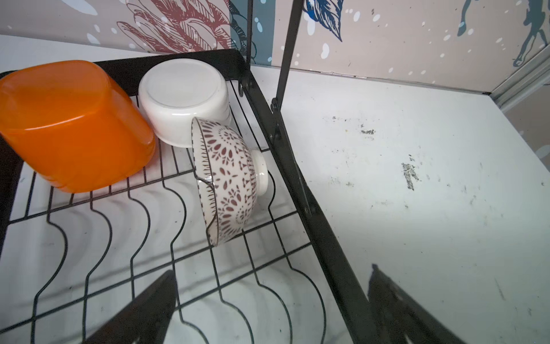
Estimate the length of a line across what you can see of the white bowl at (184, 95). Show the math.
Physical span ≈ 10.0 cm
Edges: (149, 120), (223, 78)
Span in the image = √((223 − 149)² + (120 − 78)²) = 85 px
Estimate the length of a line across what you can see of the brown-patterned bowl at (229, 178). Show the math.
Physical span ≈ 8.7 cm
Edges: (223, 124), (241, 229)
Span in the image = √((241 − 223)² + (229 − 124)²) = 107 px
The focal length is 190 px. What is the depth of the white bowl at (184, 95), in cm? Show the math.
Distance = focal length × physical span / span in the image = 190 × 10.0 / 85 = 22.4 cm
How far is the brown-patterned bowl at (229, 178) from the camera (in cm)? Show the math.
Distance = focal length × physical span / span in the image = 190 × 8.7 / 107 = 15.4 cm
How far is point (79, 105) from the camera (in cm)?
16.8
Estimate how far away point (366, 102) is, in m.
0.382
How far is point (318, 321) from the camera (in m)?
0.194
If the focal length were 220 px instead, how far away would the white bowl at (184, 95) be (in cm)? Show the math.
Distance = focal length × physical span / span in the image = 220 × 10.0 / 85 = 25.9 cm
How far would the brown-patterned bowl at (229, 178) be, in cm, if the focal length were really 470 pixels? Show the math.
Distance = focal length × physical span / span in the image = 470 × 8.7 / 107 = 38.2 cm
